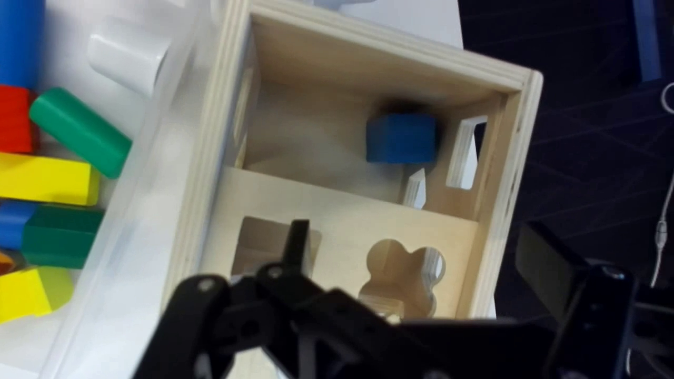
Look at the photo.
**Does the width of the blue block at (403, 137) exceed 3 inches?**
no

